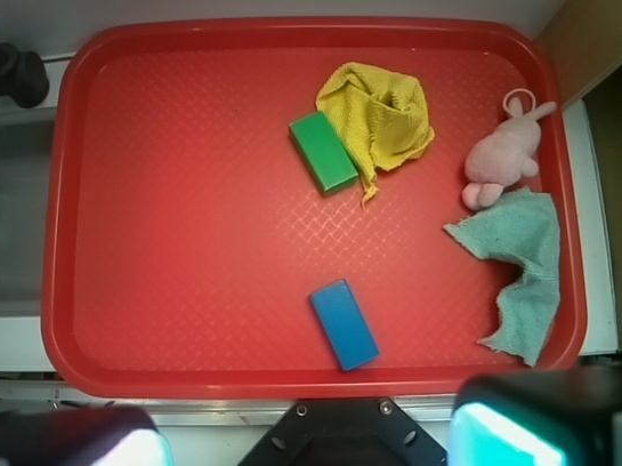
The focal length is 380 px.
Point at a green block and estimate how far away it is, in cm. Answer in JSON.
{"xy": [324, 153], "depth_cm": 29.1}
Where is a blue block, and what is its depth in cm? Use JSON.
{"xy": [344, 324], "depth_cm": 27.7}
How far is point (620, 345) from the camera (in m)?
0.298
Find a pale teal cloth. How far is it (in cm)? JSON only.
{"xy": [541, 248], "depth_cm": 27.3}
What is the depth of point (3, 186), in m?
0.297
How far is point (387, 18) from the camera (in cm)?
30.3
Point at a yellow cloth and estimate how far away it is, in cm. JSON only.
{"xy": [382, 113], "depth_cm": 27.7}
